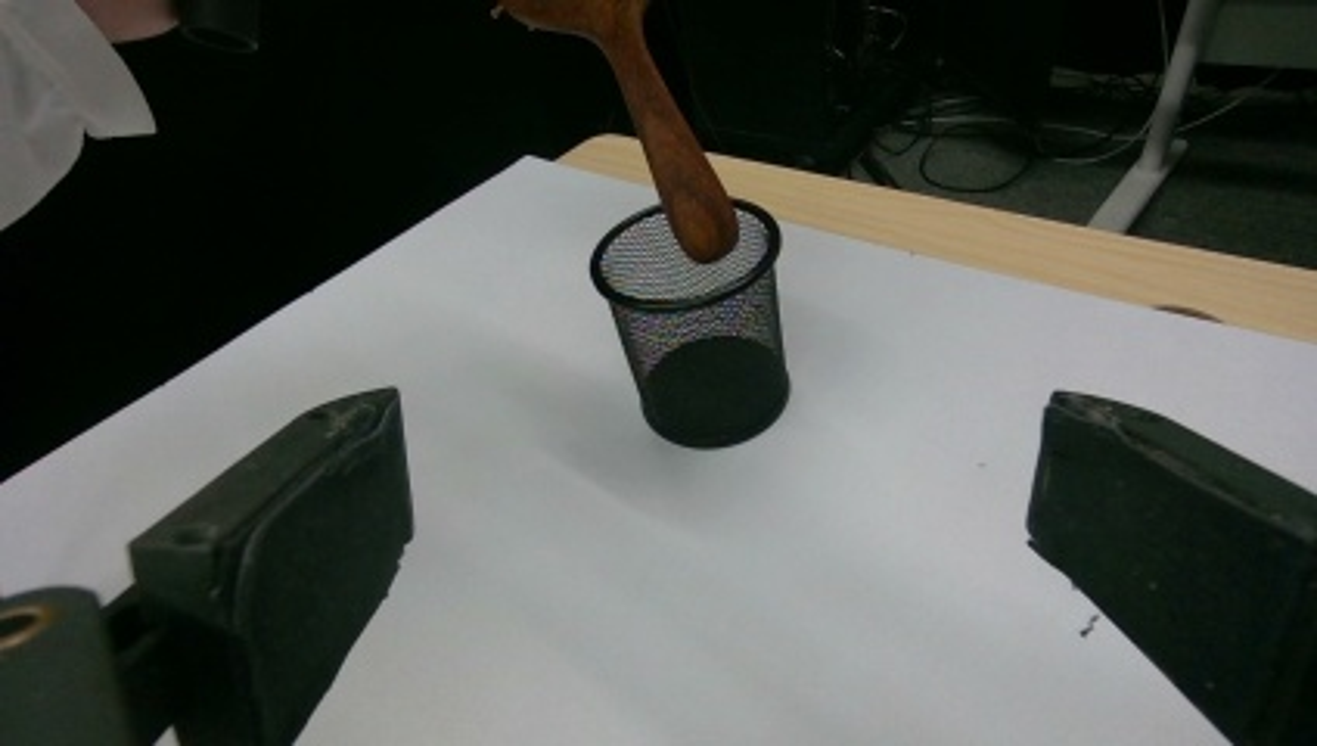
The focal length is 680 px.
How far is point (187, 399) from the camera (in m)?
0.480
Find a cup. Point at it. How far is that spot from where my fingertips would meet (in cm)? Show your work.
Where the fingertips would meet: pixel (710, 423), depth: about 11.2 cm
Cup: pixel (697, 318), depth: about 29.0 cm
Forward = object depth - fingertip depth = 29.0 - 11.2 = 17.8 cm
Right of the fingertips: about 0.9 cm
Down from the fingertips: about -3.2 cm
Distance = sqrt(forward^2 + right^2 + down^2) = sqrt(17.8^2 + 0.9^2 + (-3.2)^2) = 18.1 cm
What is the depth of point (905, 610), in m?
0.268
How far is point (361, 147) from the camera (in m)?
0.767
